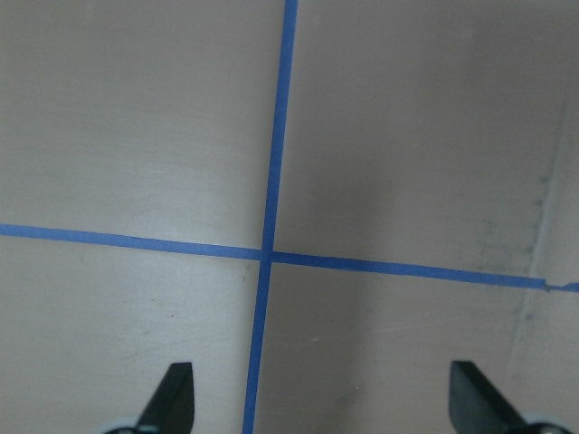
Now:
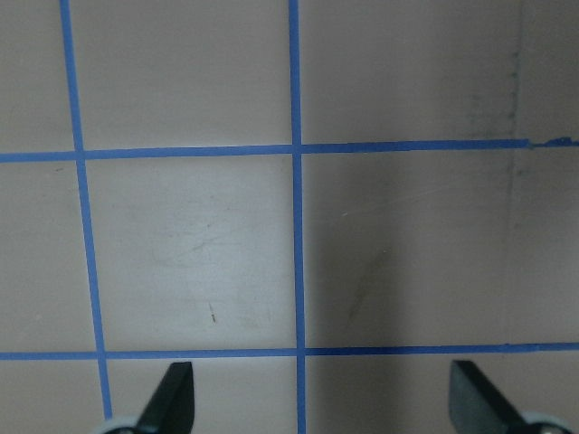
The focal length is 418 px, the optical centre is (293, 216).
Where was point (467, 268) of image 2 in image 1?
hidden
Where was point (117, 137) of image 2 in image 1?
[40, 213]
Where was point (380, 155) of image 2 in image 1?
[366, 276]
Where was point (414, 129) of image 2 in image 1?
[412, 251]
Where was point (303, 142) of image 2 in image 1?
[275, 249]
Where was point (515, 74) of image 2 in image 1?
[540, 203]
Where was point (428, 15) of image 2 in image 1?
[447, 119]
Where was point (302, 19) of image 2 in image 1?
[292, 102]
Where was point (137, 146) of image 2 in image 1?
[64, 227]
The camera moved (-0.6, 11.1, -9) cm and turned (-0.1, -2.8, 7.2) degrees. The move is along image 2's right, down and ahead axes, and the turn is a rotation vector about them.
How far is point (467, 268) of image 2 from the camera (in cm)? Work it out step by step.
Match in image 1: hidden, so can't triangulate
Estimated depth ≈ 48.2 cm
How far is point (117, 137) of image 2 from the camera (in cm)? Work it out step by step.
Match in image 1: (40, 213)
Lens distortion: small
Corrected for the turn = (40, 213) rotated by (0.1, 2.8, -7.2) degrees = (69, 242)
Disparity in y = 242 − 137 = 105 px
Pixels from centre = 242 − 216 = 26 px
Depth = (focal length × move down − pixels from centre × move ahead) / disparity = (418 × 11.1 − 26 × (-9)) / 105 = (4639.8 − (-234)) / 105 = 4873.8 / 105 = 46.4 cm
